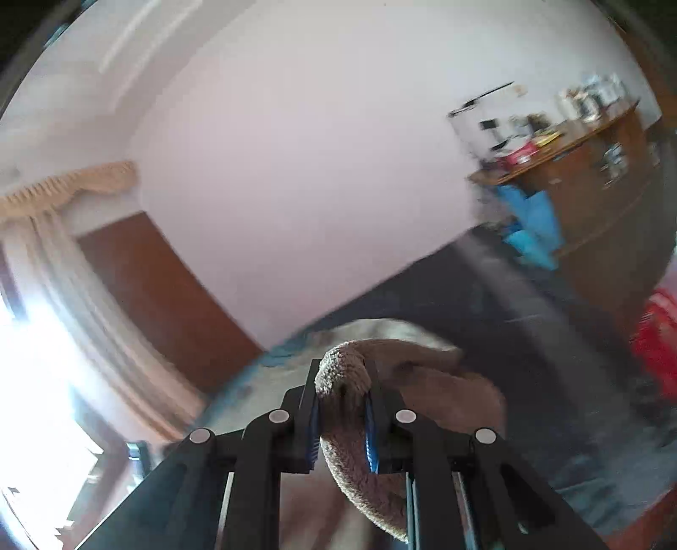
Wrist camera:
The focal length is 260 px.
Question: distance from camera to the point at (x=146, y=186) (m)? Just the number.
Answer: 1.44

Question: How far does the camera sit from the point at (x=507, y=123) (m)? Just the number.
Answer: 1.12

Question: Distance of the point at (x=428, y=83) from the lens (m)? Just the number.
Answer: 1.12

